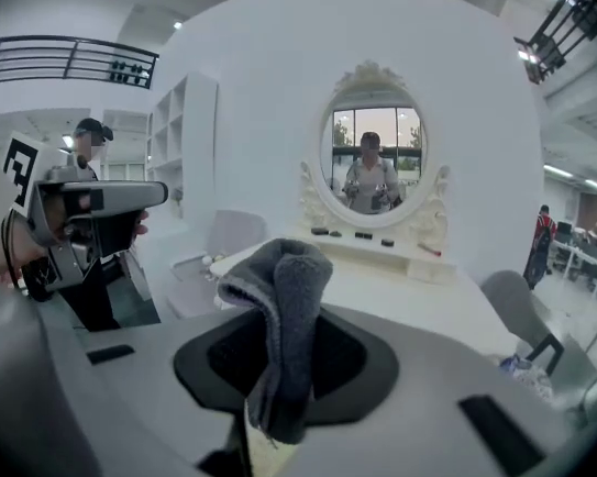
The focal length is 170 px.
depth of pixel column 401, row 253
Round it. Estimated at 54 centimeters.
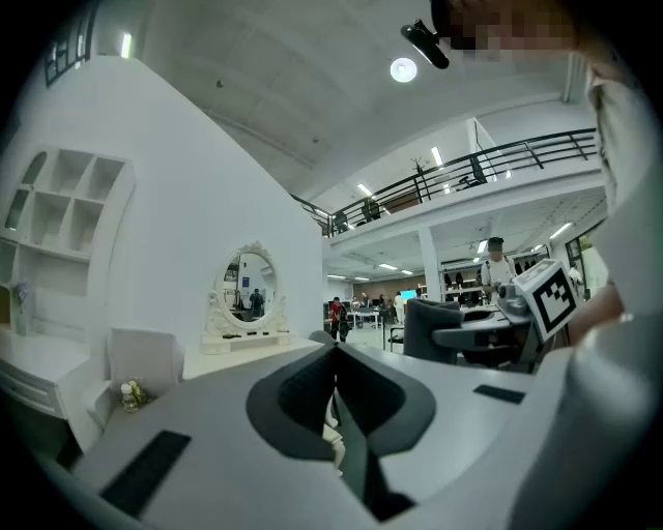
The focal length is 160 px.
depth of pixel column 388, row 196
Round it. Estimated at 306 centimeters.
